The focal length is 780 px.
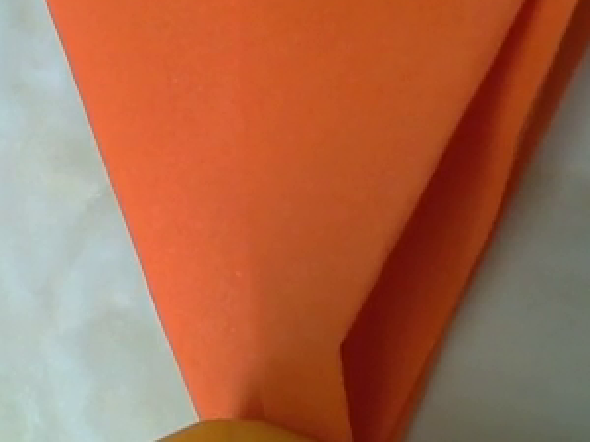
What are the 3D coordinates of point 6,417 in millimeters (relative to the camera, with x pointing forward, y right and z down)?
(121, -46, 31)

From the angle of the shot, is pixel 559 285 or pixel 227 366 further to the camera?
pixel 227 366

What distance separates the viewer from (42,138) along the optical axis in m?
0.102

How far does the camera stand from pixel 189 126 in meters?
0.086

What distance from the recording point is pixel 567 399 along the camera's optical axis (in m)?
0.072

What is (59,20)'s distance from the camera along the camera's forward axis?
3.65 inches

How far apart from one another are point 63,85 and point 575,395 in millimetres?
69

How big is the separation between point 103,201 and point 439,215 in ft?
0.150

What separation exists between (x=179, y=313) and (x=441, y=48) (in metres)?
0.045

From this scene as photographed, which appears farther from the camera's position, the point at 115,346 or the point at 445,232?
the point at 115,346

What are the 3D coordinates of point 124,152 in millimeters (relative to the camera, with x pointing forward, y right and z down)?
(92, -21, -8)

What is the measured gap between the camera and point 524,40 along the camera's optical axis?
65mm

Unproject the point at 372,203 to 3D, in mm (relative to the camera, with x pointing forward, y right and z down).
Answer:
(76, 7, -2)

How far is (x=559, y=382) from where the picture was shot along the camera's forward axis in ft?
0.235

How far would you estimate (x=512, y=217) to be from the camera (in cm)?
7.0

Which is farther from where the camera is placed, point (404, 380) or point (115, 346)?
point (115, 346)

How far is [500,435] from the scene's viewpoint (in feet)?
0.249

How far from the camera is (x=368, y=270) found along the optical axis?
0.078 meters

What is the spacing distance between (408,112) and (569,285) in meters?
0.021

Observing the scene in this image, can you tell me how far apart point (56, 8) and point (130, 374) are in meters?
0.048
